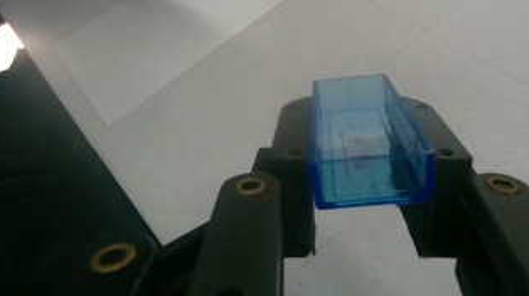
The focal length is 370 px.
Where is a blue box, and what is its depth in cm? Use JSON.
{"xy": [373, 157], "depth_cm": 7.7}
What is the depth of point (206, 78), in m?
0.24
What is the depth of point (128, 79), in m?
0.25
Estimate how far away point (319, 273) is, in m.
0.17
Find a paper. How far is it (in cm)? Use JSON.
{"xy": [137, 47], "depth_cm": 26.5}
